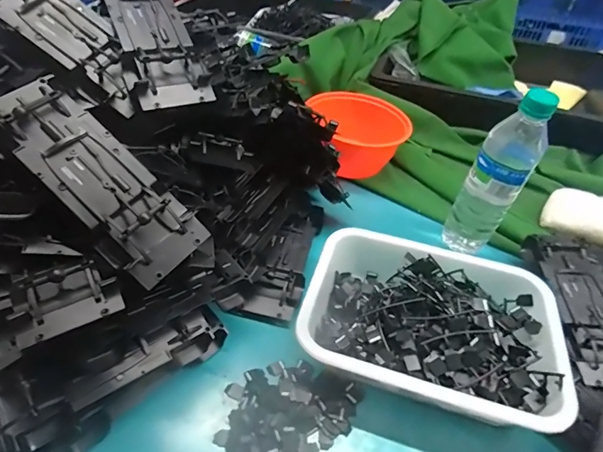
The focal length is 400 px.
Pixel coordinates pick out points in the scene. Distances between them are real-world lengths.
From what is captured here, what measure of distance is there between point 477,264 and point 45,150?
44.5cm

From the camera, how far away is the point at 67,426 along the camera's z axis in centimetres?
31.9

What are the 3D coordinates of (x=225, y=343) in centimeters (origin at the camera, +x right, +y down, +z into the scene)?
(-8.1, 12.4, 42.3)

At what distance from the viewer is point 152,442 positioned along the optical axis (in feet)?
1.125

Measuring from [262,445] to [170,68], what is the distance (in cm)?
36.6

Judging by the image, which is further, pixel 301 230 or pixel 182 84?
pixel 301 230

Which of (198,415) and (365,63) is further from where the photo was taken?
(365,63)

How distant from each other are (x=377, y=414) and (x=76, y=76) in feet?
1.408

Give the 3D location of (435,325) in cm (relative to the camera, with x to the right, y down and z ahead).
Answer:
(13.1, 9.7, 39.3)

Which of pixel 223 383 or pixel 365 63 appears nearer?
pixel 223 383

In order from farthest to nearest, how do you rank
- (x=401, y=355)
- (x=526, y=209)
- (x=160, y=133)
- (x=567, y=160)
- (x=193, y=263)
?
(x=567, y=160) > (x=526, y=209) > (x=160, y=133) > (x=401, y=355) > (x=193, y=263)

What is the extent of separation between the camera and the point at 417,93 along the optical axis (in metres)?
0.722

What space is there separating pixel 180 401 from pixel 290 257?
0.683ft

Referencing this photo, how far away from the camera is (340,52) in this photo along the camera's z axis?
2.461 ft

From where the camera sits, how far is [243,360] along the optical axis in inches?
16.26

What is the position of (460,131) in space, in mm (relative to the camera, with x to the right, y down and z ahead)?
(281, -167, 720)

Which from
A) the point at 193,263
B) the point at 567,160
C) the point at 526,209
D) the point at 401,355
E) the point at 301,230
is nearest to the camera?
the point at 193,263

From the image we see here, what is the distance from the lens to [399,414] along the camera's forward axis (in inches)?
15.30

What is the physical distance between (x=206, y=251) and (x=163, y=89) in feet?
0.529

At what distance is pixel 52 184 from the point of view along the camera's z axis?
12.17 inches

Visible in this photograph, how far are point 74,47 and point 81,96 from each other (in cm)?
4.3

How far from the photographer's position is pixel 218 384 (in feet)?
1.285

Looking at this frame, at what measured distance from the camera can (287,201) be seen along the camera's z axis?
53.9 centimetres
